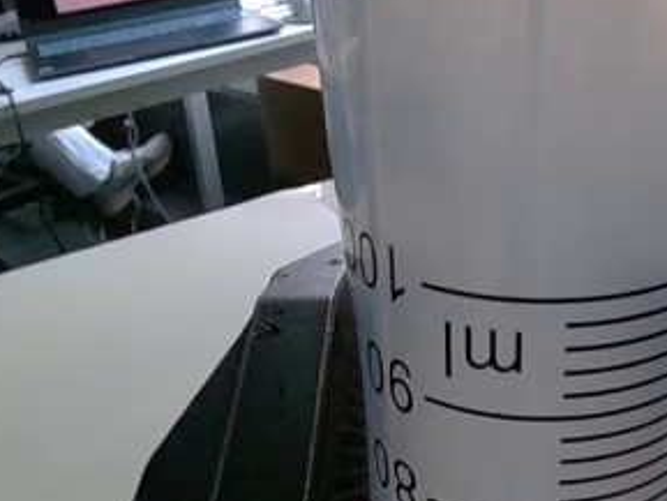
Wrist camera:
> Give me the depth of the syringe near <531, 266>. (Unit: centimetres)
6.7 centimetres
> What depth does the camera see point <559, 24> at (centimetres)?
6.2 centimetres
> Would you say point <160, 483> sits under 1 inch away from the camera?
no
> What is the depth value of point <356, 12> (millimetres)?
69 millimetres
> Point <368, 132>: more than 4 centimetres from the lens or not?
yes
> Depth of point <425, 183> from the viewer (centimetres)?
6.9 centimetres
